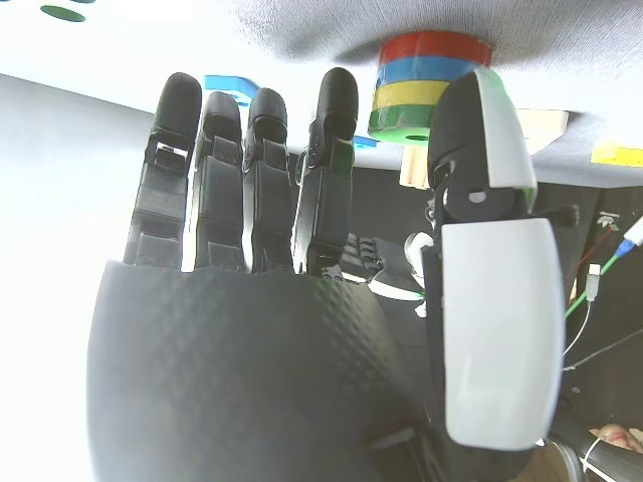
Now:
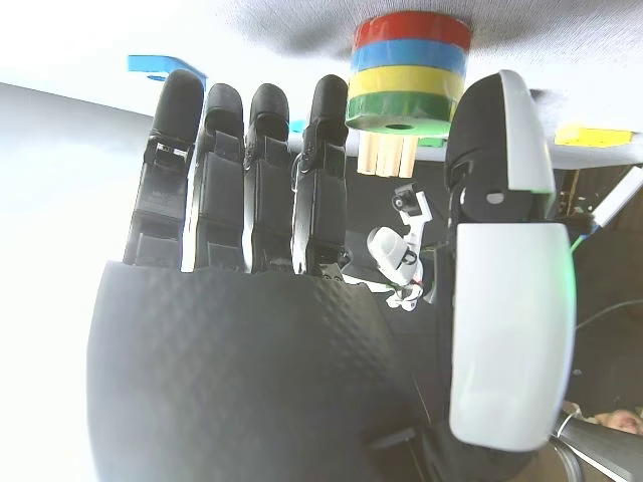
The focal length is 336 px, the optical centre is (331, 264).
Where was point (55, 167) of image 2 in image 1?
[117, 171]
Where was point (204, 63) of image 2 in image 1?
[269, 83]
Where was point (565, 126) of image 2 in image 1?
[602, 145]
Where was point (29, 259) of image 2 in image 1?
[88, 254]
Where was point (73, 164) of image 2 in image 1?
[132, 169]
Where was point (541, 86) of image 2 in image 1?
[579, 109]
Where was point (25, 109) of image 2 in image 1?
[96, 119]
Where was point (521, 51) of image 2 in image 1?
[564, 79]
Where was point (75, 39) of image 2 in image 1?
[164, 61]
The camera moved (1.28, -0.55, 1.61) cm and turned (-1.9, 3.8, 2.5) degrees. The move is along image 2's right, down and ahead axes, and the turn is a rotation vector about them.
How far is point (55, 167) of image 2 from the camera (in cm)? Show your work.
Same point in image 1: (117, 171)
Lens distortion: too large to triangulate
Depth: about 32.1 cm
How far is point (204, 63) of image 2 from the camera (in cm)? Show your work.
Same point in image 1: (269, 83)
Lens distortion: small
Corrected for the turn = (269, 83) rotated by (1.9, -3.8, -2.5) degrees = (236, 69)
Disparity in x = 236 - 204 = 32 px
Pixels from centre = 236 - 331 = -95 px
Depth = (focal length * move right - pixels from centre * move ahead) / disparity = (336 * 1.28 - (-95) * 1.61) / 32 = (430.08 - (-152.95)) / 32 = 583.03 / 32 = 18.2 cm
